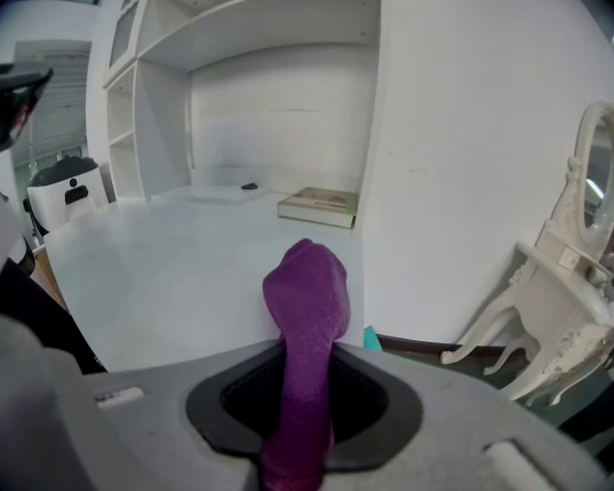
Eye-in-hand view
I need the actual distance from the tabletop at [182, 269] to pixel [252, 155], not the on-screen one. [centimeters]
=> The direct distance between the tabletop at [182, 269] and pixel [252, 155] works out to 51.2 cm.
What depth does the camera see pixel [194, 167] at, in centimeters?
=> The range from the camera to pixel [194, 167] is 63.1 cm.
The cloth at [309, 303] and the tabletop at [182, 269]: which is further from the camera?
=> For the cloth at [309, 303] versus the tabletop at [182, 269], the deeper object is the tabletop.
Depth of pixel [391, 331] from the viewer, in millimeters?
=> From where the picture was taken, pixel [391, 331] is about 777 mm away.
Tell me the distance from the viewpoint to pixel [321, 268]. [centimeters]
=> Seen from the camera, pixel [321, 268] lies at a depth of 9.2 cm.
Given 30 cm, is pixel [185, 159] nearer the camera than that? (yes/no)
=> No
